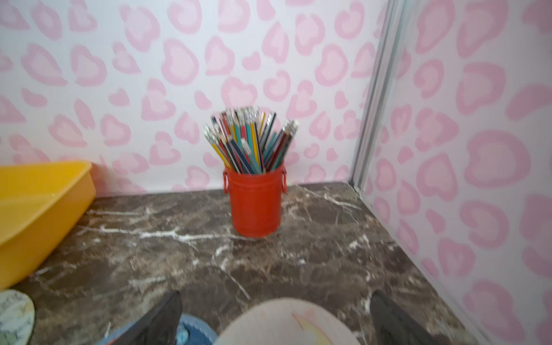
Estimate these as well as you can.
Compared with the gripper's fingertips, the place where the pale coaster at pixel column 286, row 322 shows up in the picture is lower.
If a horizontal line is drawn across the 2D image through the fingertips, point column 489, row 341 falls below it.
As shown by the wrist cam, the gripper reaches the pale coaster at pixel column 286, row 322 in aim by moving down.
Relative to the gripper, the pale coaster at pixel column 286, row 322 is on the right.
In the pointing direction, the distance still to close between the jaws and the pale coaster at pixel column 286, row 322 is 6.7 cm.
